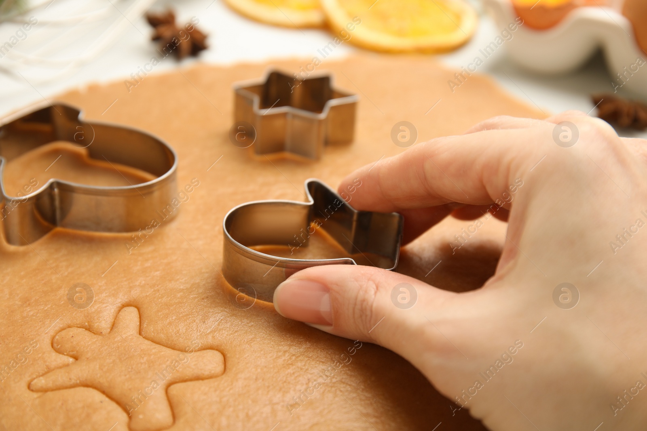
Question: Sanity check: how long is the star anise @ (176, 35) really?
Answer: 2.5 cm

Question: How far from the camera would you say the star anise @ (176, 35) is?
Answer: 33.7 cm

